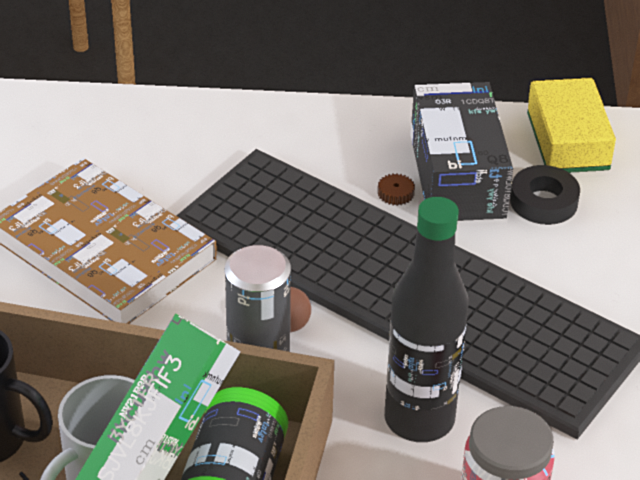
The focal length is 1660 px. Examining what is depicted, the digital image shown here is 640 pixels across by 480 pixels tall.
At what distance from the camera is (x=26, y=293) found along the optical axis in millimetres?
1489

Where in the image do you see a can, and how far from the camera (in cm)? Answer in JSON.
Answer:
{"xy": [258, 297], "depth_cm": 131.7}

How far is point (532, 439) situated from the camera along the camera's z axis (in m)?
1.245

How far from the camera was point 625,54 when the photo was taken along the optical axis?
2972 mm

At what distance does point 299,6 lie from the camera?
3.253 m

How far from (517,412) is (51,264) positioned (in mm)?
465

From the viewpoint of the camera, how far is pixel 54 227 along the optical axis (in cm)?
151.9

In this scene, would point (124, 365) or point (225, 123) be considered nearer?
point (124, 365)

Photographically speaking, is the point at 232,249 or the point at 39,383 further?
the point at 232,249

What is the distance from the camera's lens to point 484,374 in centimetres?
140.9

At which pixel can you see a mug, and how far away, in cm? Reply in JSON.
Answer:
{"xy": [13, 406], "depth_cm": 132.0}

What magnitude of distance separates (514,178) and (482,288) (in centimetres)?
15.5

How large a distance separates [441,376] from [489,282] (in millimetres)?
194

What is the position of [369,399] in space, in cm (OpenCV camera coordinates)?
(4.2, 13.5, 140.4)

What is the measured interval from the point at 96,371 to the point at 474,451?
343 millimetres

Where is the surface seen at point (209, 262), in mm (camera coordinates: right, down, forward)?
(-101, 21, 1522)

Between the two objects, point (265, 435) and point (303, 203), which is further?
point (303, 203)

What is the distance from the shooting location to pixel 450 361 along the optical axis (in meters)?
1.312

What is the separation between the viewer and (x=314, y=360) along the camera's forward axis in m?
1.334
